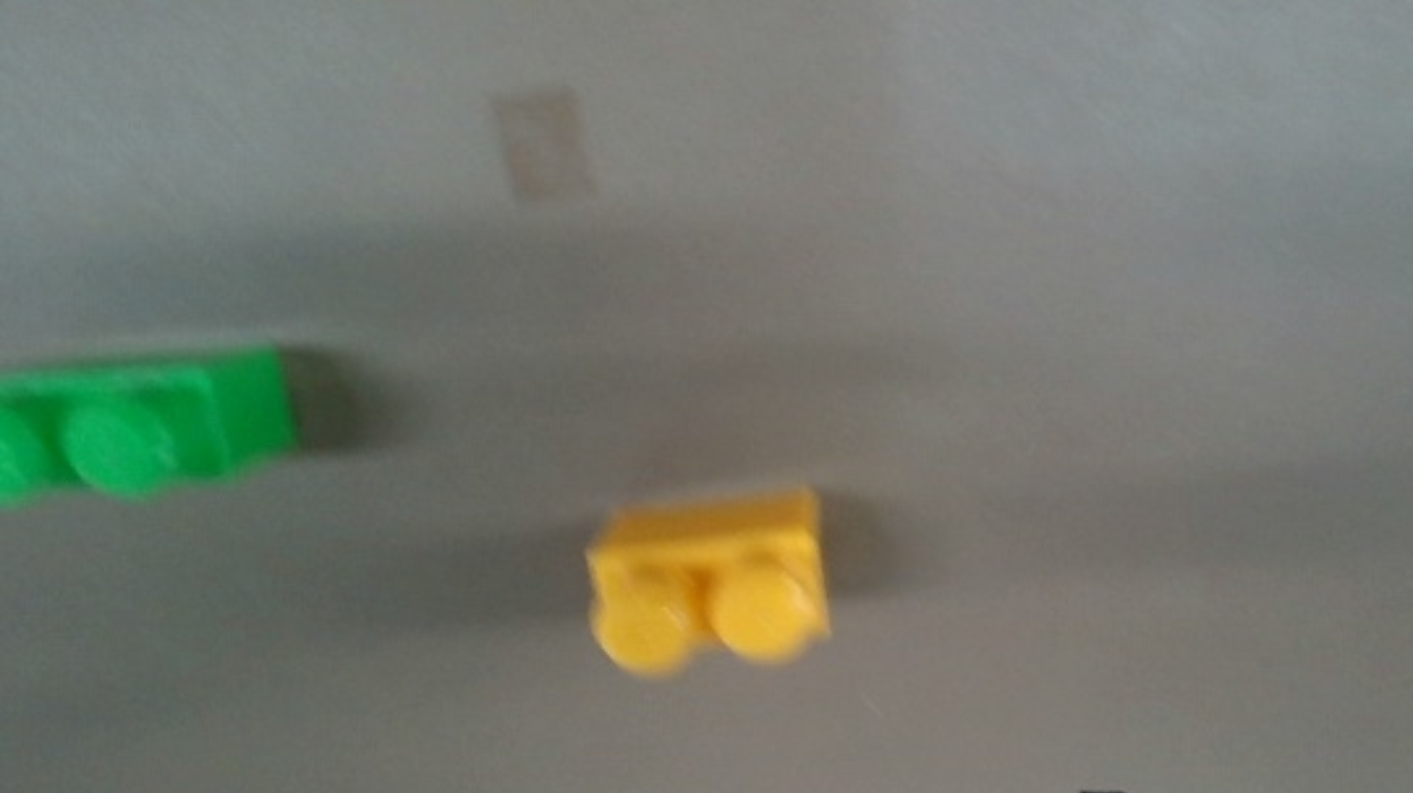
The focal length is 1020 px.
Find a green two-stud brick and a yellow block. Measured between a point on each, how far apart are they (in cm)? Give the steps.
Green two-stud brick: pixel (137, 427), depth ≈ 25.0 cm
Yellow block: pixel (723, 571), depth ≈ 28.3 cm
Difference across the image ≈ 14.7 cm
Depth difference = 28.3 − 25.0 = 3.3 cm
Straight-line distance = √(difference across the image² + depth difference²) = √(14.7² + 3.3²) = 15.1 cm
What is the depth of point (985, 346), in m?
0.305
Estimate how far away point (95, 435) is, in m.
0.250
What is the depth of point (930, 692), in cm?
33.6
